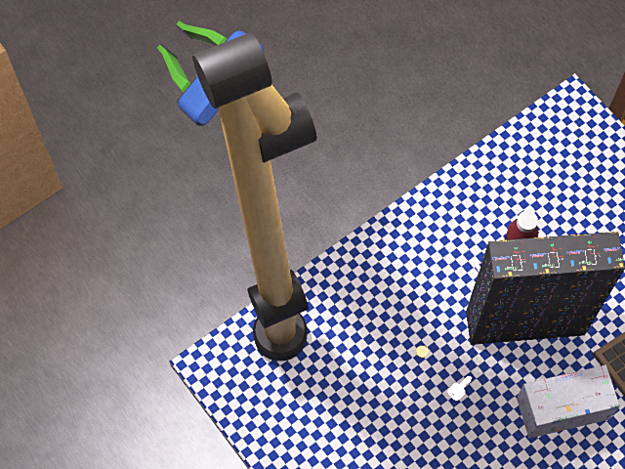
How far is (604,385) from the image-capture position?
6.501 ft

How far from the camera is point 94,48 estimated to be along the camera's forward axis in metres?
3.07

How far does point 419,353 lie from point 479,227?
23.8 centimetres

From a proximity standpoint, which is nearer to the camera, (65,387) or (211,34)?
(211,34)

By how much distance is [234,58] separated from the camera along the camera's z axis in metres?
1.46

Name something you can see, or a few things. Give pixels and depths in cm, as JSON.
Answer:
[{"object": "key", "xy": [458, 389], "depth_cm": 205.8}]

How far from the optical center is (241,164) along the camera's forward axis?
1603 millimetres

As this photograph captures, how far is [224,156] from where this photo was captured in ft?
9.73

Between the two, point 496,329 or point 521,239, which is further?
point 496,329

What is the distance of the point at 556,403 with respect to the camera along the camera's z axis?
1.97m

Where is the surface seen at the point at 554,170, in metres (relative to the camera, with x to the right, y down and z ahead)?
(0.399, -0.106, 2.203)

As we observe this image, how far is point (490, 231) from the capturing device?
2.16 metres

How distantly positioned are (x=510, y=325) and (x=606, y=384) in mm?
166

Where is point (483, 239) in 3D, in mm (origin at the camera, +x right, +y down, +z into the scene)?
(277, 9, 2156)

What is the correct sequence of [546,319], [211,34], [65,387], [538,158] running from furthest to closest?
[65,387], [538,158], [546,319], [211,34]

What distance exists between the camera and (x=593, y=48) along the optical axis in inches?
120.93

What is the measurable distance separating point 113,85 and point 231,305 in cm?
59.9

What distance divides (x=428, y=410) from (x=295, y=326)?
0.24 metres
